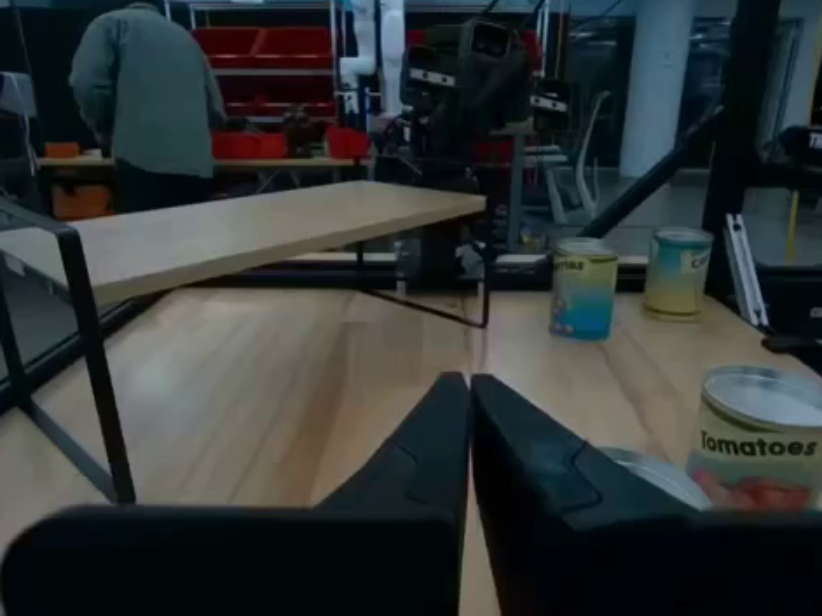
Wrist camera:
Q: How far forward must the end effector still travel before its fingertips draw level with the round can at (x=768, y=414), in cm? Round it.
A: Approx. 16cm
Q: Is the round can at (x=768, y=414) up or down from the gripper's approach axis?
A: Down
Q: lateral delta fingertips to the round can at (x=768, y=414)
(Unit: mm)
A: 168mm to the right
